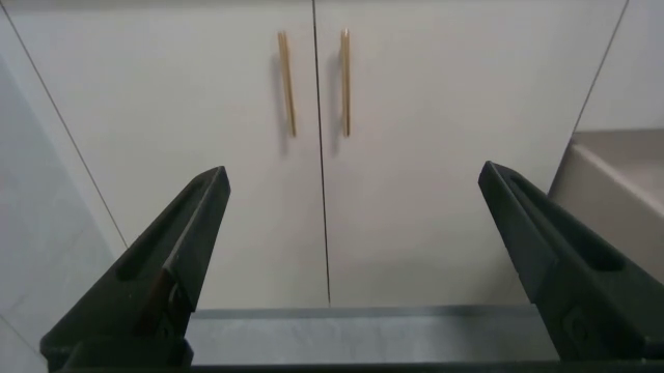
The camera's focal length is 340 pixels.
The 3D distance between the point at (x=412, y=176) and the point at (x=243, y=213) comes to 30.8 cm.
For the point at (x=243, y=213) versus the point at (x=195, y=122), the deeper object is the point at (x=243, y=213).
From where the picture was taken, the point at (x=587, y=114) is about 51.3 cm away.
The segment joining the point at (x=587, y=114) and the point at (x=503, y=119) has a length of 12.9 cm.
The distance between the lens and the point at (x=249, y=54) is 45.9 cm.
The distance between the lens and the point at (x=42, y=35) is 44.7 cm.
